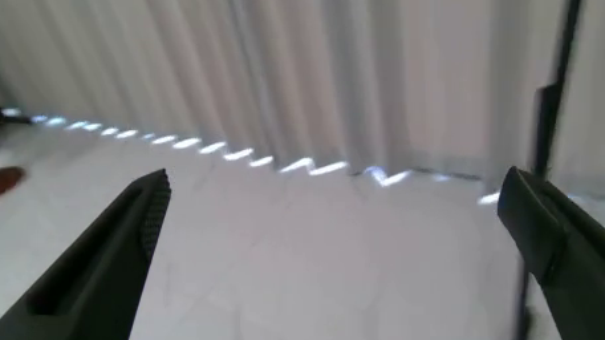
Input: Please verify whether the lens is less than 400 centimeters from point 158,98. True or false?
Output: true
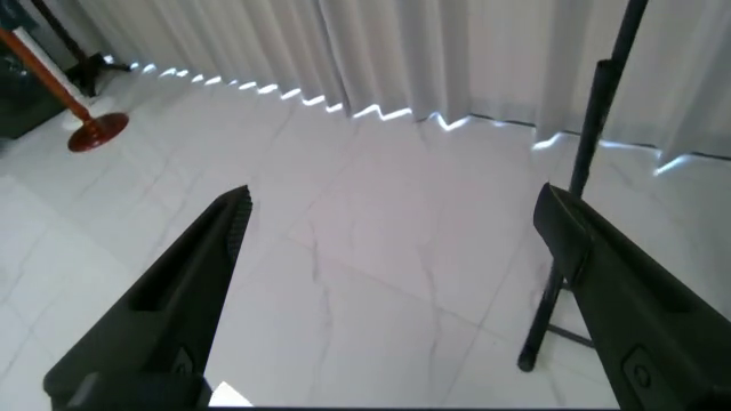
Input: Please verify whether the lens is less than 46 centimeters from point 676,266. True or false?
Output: false
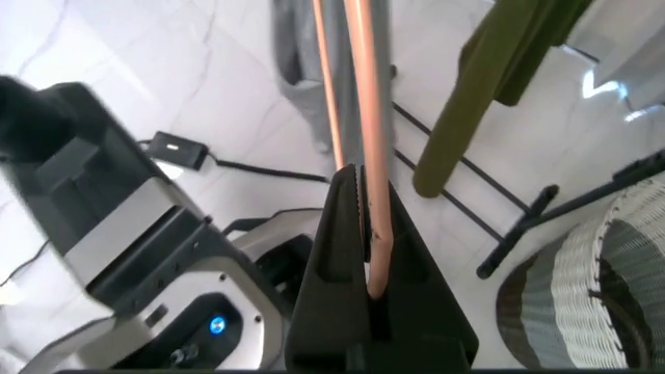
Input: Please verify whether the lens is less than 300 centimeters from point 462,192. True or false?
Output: true
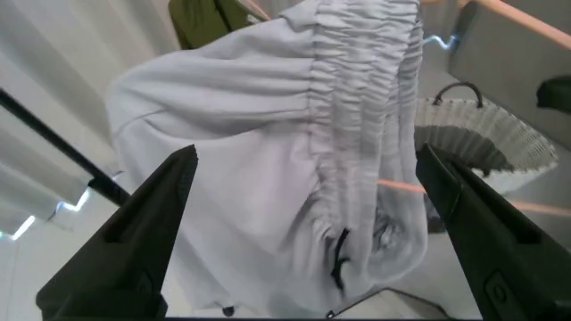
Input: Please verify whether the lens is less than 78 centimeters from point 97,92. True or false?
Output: false
